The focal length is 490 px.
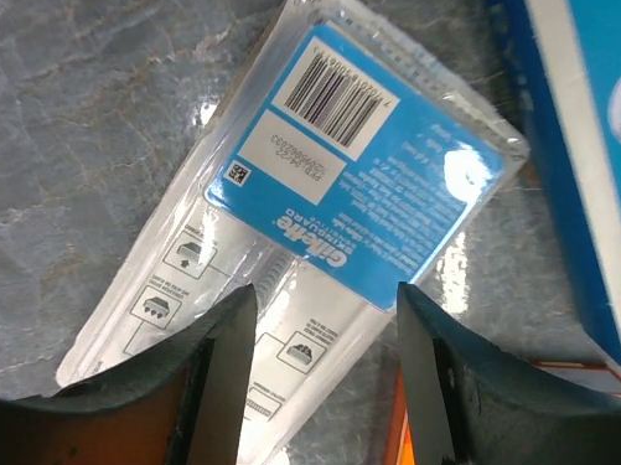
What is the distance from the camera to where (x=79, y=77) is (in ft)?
0.568

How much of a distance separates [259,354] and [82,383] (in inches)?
5.31

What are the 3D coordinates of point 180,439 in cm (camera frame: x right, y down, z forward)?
(-2.1, 3.3, 7.7)

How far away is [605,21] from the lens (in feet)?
0.452

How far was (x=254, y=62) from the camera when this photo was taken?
0.172 metres

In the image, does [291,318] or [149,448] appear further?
[291,318]

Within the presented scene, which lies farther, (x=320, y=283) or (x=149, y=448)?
(x=320, y=283)

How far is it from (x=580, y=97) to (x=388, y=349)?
0.408ft

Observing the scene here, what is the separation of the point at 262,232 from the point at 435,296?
0.266ft

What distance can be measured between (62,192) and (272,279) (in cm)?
8.6

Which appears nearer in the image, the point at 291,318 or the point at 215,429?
the point at 215,429

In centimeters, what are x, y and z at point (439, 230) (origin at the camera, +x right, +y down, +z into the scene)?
(4.6, -0.1, 17.0)

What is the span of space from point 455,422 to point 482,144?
109mm

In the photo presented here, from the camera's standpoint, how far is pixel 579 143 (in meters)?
0.148

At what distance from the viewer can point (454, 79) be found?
16.8 cm

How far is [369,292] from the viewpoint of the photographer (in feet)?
0.586

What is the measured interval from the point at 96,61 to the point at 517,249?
0.175 meters

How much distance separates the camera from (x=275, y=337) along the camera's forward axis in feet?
0.683

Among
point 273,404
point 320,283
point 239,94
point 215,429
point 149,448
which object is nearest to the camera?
point 149,448

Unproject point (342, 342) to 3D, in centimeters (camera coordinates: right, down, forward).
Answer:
(1.4, 4.7, 20.7)

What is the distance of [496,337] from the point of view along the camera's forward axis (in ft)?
0.691

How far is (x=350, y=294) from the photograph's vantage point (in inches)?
7.85

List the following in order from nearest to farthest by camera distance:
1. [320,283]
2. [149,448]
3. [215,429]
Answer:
[149,448] < [215,429] < [320,283]
